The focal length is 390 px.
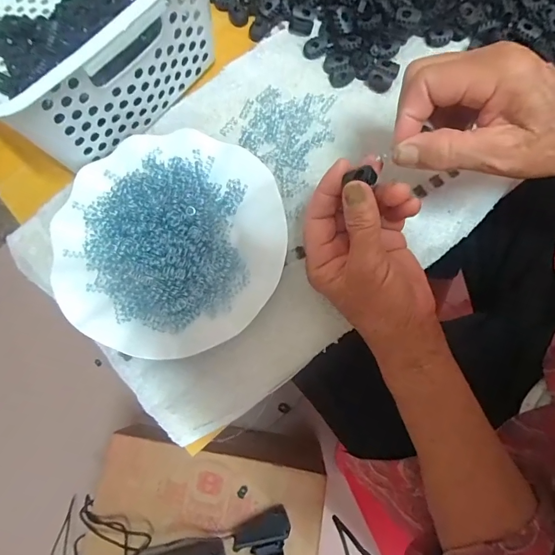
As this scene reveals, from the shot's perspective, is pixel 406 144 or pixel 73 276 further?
pixel 73 276

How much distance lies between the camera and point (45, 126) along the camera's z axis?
10.79 inches

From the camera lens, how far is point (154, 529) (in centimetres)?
53.3

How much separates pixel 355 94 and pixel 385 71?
3.2 cm

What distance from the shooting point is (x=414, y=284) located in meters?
0.283

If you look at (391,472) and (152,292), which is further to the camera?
(391,472)

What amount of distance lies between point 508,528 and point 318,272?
0.216m

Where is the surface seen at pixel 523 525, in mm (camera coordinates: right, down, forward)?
(169, 170, 269)

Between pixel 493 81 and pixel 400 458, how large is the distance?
0.302 m

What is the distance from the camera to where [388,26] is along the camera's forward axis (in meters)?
0.358

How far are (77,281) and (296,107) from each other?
0.787 feet

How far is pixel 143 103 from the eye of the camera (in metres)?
0.329

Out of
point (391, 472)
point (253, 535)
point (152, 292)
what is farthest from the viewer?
point (253, 535)

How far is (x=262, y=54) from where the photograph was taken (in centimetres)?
36.3

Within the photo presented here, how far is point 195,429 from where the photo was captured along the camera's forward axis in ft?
0.980

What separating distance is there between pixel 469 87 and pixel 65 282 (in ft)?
1.016

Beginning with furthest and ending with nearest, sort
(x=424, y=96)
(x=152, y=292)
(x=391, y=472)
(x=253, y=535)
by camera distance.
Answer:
(x=253, y=535), (x=391, y=472), (x=152, y=292), (x=424, y=96)

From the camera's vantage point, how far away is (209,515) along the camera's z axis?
0.529 metres

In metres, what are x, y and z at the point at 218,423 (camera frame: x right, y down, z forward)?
(-0.045, 0.112, 0.300)

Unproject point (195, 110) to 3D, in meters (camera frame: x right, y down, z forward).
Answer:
(-0.074, -0.152, 0.356)

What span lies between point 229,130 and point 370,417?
0.299 meters

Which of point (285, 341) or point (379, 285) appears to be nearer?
point (379, 285)

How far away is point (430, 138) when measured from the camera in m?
0.239
